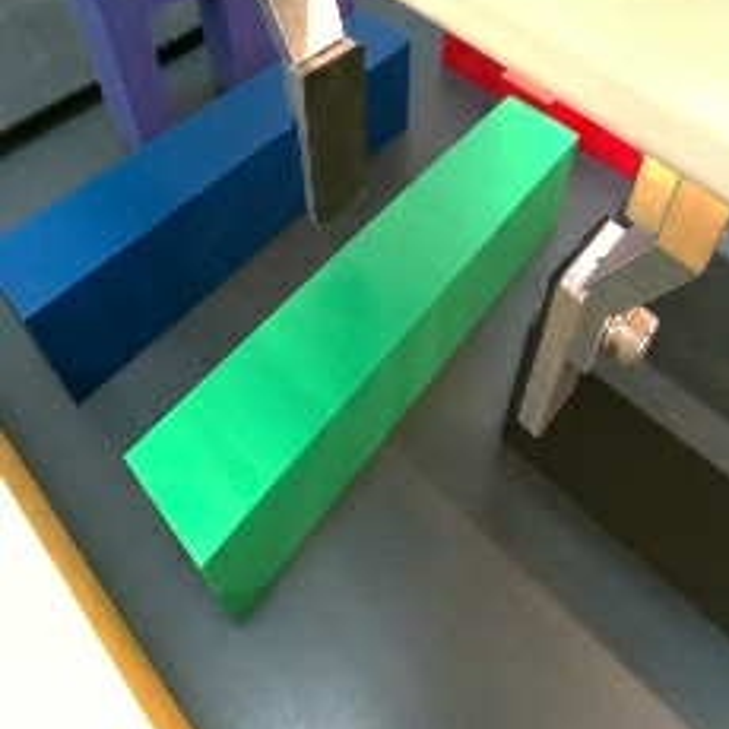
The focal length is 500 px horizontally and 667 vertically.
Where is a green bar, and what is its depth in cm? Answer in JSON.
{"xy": [255, 454], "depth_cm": 14.1}
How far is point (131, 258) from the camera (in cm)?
18.3
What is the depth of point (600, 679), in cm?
15.1
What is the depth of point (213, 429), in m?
0.145
